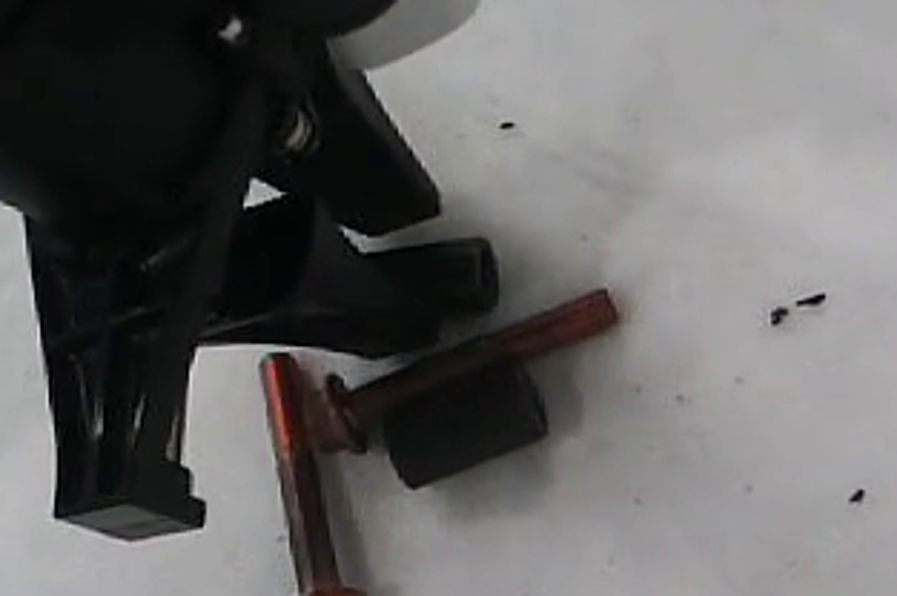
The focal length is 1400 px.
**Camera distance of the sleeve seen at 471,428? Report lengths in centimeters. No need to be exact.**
roughly 30 cm

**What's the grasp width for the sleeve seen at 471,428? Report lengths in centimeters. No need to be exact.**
roughly 2 cm

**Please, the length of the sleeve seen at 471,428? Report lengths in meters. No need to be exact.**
roughly 0.04 m

